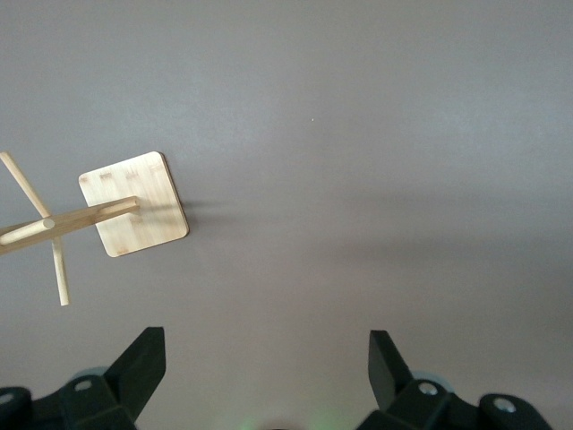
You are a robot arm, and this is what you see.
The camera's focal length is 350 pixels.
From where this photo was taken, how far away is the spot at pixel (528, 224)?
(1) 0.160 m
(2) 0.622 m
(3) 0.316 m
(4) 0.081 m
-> 2
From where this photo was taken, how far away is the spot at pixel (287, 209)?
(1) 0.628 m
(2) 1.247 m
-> 1
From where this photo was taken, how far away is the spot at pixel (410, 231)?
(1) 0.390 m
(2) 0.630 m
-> 2
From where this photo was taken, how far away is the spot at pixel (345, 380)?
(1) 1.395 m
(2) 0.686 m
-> 2
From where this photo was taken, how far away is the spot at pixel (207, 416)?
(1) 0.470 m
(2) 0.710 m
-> 2
